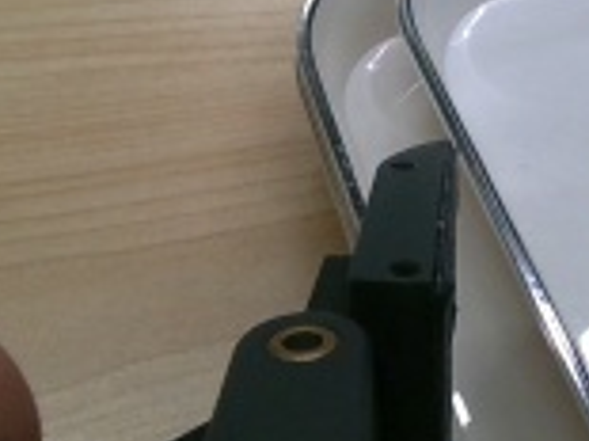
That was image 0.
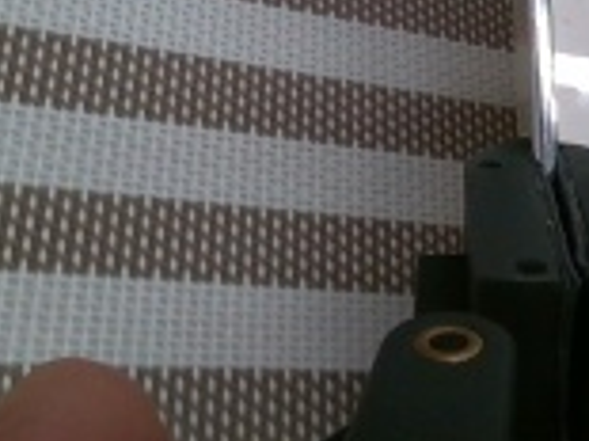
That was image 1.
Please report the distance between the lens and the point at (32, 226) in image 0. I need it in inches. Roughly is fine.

6 in.

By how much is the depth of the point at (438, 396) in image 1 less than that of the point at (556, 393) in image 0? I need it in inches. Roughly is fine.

2 in.

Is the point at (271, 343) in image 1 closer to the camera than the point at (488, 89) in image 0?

Yes.

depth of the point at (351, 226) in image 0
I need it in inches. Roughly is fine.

5 in.

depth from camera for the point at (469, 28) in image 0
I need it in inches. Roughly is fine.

7 in.

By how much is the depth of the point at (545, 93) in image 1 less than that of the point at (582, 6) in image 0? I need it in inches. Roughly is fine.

3 in.

